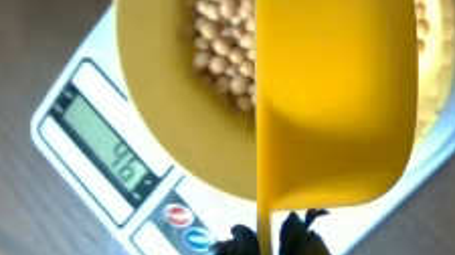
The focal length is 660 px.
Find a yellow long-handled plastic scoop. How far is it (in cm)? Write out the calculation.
Location: (367, 67)
Endpoints: (257, 89), (415, 89)
Size in the image = 415 − 257 = 158 px
True size ≈ 2.4 cm
Distance = focal length × true size ÷ size in the image = 660 × 2.4 ÷ 158 = 10.0 cm
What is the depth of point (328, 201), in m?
0.095
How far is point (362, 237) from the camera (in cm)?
29.2
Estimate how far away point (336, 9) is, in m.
0.096
